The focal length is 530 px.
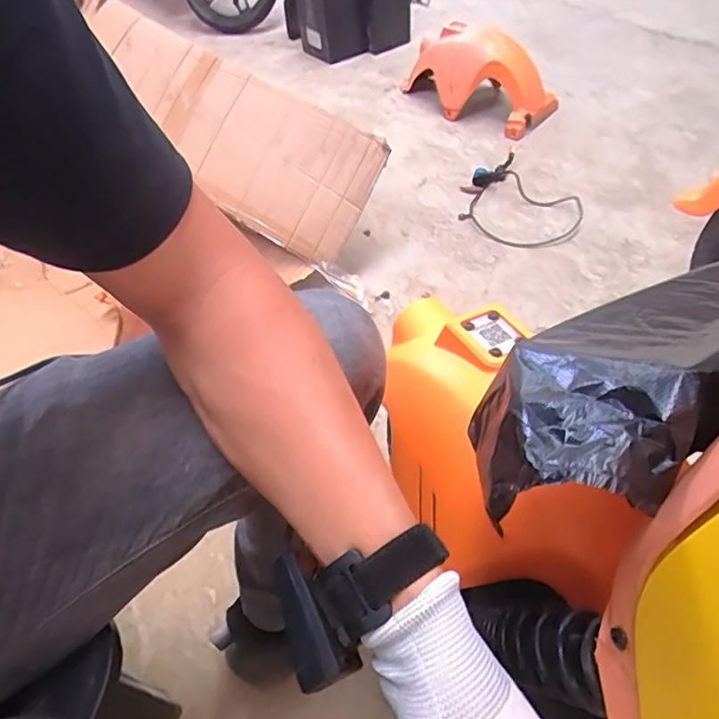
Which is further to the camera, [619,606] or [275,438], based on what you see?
[275,438]

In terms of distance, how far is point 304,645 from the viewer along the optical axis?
0.914ft

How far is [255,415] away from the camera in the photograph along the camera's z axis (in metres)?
0.274

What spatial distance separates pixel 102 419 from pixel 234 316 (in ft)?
0.403

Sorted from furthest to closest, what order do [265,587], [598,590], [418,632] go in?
[265,587]
[598,590]
[418,632]

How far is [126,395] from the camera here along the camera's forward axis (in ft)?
1.084

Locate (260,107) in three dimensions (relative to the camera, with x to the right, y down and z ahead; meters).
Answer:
(-0.192, -0.490, 1.030)

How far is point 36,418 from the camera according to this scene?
0.321 m

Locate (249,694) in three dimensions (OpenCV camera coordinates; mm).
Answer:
(-131, 398, 627)

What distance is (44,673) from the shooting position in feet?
1.119

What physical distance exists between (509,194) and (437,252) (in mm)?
223

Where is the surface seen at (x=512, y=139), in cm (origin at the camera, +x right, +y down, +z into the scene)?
(37.8, -54.6, 132.0)

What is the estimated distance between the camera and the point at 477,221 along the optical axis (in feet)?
3.720

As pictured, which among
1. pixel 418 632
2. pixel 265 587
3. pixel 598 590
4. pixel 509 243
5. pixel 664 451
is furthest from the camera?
pixel 509 243

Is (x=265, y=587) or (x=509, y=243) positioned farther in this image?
(x=509, y=243)

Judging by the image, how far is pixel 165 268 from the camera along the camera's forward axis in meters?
0.264

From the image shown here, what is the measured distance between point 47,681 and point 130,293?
0.853 ft

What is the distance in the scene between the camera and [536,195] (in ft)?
3.822

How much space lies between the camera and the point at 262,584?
530mm

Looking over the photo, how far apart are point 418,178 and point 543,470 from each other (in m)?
1.200

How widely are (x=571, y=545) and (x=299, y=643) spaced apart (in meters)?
0.171

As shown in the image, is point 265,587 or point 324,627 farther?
point 265,587

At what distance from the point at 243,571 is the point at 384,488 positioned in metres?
0.335
